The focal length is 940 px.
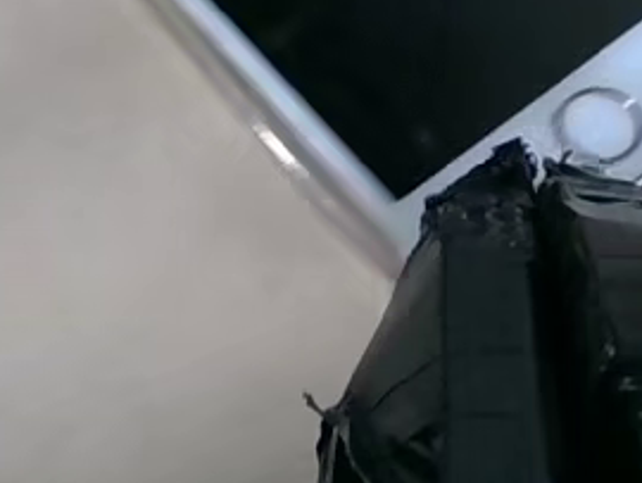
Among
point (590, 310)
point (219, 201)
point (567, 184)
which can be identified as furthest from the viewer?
point (219, 201)

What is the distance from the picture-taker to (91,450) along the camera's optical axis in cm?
10.6

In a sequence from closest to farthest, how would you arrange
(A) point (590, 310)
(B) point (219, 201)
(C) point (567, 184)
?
(A) point (590, 310)
(C) point (567, 184)
(B) point (219, 201)

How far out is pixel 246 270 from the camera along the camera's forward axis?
0.355 ft

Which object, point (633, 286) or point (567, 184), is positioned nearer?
point (633, 286)

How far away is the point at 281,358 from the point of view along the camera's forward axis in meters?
0.104

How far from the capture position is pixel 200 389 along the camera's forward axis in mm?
105

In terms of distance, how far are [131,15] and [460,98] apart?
0.045 m

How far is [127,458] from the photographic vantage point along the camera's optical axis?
4.11 inches

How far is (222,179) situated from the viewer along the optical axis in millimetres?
113

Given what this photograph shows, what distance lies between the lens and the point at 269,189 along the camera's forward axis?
0.111 metres

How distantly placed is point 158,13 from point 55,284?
37 mm

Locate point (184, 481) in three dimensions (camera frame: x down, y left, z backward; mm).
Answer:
(24, 13, -102)

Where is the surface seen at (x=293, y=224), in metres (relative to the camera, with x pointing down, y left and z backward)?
(-0.002, 0.003, -0.109)

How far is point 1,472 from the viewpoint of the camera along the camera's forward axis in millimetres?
108

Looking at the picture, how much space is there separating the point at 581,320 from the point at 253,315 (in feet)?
0.153

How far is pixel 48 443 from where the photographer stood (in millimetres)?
107

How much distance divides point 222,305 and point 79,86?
0.036 m

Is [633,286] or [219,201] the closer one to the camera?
[633,286]

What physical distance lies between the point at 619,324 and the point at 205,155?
0.205 ft

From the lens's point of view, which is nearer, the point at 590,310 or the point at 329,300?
the point at 590,310

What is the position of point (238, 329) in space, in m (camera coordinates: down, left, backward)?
(0.009, 0.009, -0.106)

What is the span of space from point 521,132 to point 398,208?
16 mm
